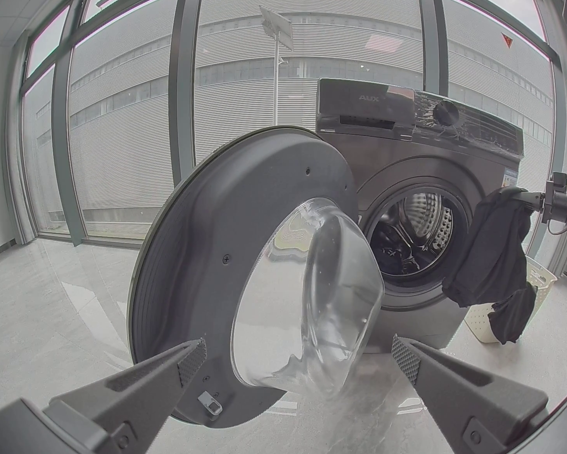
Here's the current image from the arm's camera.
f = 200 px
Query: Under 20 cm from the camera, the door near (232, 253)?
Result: Yes
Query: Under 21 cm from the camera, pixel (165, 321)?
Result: Yes
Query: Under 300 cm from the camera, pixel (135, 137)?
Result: Yes
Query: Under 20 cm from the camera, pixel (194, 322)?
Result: Yes
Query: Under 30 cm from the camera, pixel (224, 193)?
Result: Yes
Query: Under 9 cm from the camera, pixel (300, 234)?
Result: No
